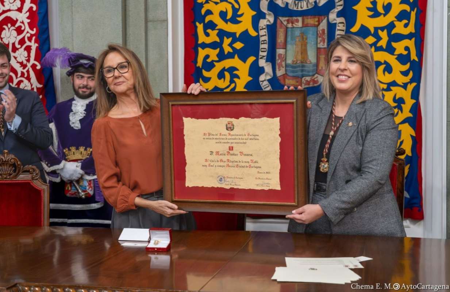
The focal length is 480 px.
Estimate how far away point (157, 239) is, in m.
2.053
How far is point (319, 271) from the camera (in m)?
1.653
